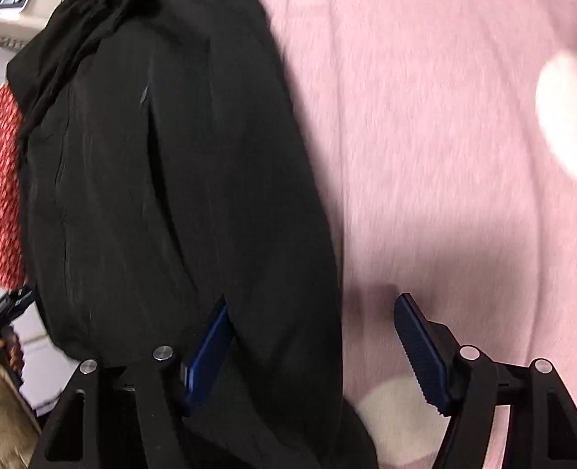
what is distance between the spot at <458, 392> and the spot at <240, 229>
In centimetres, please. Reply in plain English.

The spot at <458, 392> and the spot at <240, 229> are 10 cm apart.

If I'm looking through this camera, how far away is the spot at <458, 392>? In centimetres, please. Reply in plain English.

Relative to the camera, the spot at <458, 392> sits at a depth of 5 cm.

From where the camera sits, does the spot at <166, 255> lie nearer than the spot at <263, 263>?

nope

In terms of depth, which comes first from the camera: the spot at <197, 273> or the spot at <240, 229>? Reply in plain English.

Between the spot at <240, 229> and the spot at <197, 273>, the nearer to the camera turns out to be the spot at <240, 229>.

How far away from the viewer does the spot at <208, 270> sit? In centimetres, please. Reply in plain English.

The estimated depth of the spot at <208, 270> from the camera is 15 cm.

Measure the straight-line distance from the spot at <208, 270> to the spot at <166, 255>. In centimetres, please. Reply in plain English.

Between the spot at <208, 270> and the spot at <166, 255>, the distance is 3 cm.

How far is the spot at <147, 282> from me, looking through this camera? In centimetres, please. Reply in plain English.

The camera's distance to the spot at <147, 282> comes out to 15 cm.

